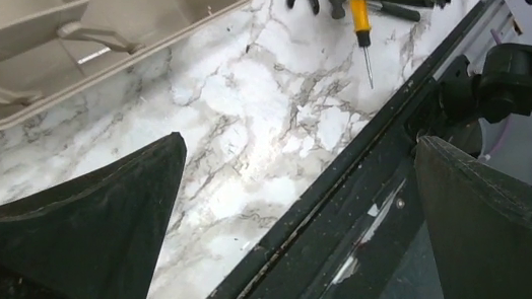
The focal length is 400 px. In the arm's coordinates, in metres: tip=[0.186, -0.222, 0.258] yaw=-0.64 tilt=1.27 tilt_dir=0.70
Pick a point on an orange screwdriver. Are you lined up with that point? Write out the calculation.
Orange screwdriver: pixel (357, 3)
Where the gripper would land if it went straight down: (147, 192)
Gap right in the picture ≈ 0.164 m
Gap up in the picture ≈ 0.195 m
Picture right, in the arm's axes = (cos(yaw), sin(yaw)) = (cos(-0.64), sin(-0.64)) = (0.802, -0.597)
Picture up, in the arm's axes = (-sin(yaw), cos(yaw)) = (0.597, 0.802)
Move = gap right × picture right + gap up × picture up = 0.164 × (0.802, -0.597) + 0.195 × (0.597, 0.802) = (0.248, 0.058) m
Target = tip + move = (0.186, -0.222) + (0.248, 0.058) = (0.434, -0.164) m
Distance to move = √(0.248² + 0.058²) = 0.255 m
Lined up (within 0.02 m)? 0.255 ≥ 0.02, so no
